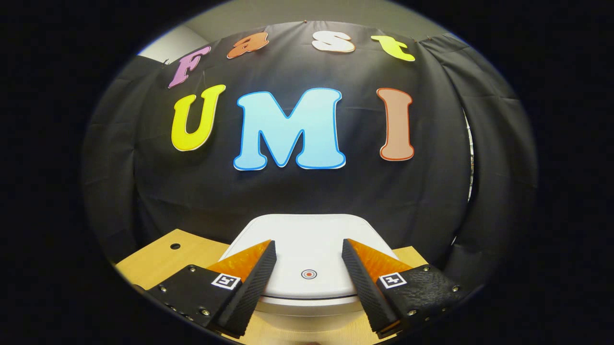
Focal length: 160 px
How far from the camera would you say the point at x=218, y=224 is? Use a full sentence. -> The point at x=218, y=224 has a depth from the camera of 514 mm.
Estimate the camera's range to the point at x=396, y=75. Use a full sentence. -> The point at x=396, y=75 appears at a camera distance of 403 mm.
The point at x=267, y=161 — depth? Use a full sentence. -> Judging by eye, the point at x=267, y=161 is 455 mm from the camera.
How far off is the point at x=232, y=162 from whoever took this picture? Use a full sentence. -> In this image, the depth of the point at x=232, y=162 is roughly 464 mm.
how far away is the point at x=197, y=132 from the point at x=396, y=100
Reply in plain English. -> Straight-line distance, the point at x=396, y=100 to the point at x=197, y=132: 760 mm.
